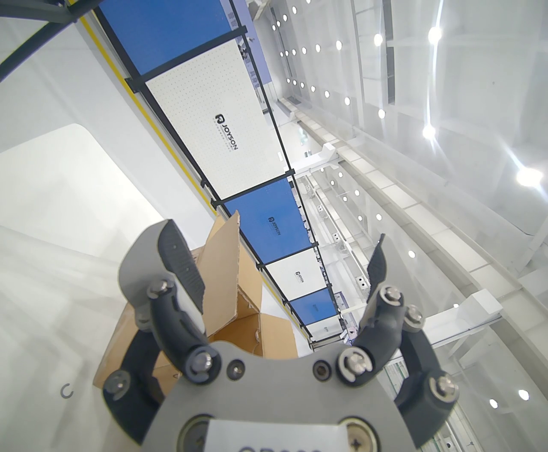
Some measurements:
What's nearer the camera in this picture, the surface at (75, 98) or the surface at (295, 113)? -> surface at (75, 98)
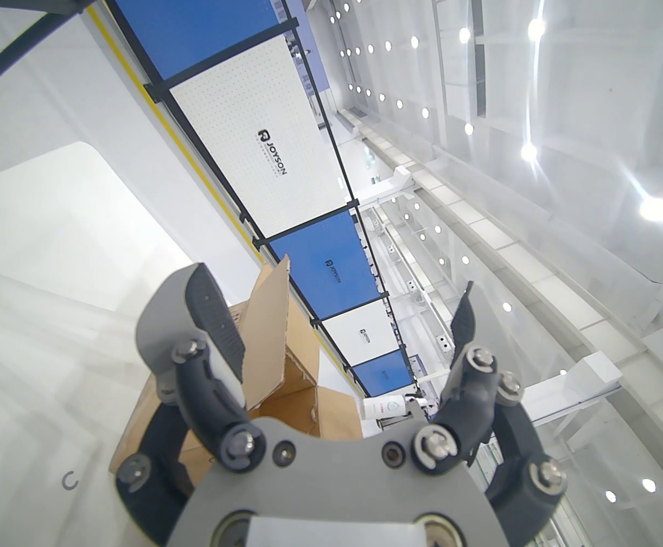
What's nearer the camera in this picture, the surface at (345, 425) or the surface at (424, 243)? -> surface at (345, 425)
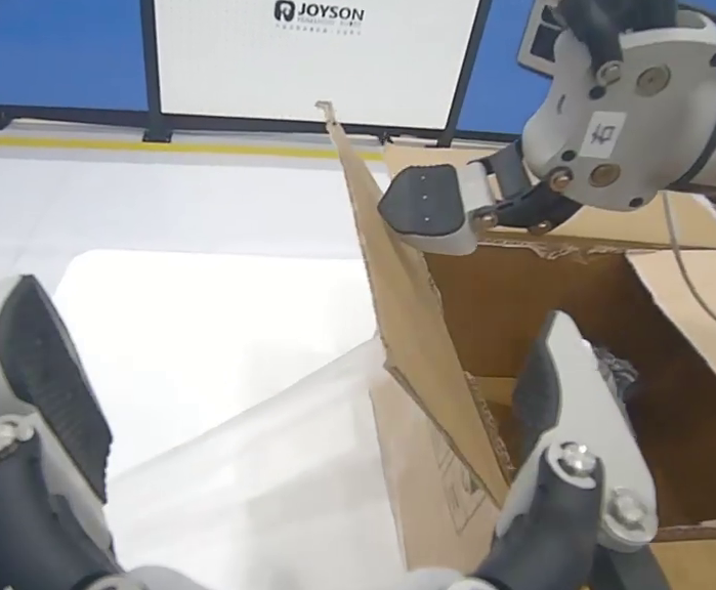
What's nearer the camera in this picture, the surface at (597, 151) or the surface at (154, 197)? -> surface at (597, 151)
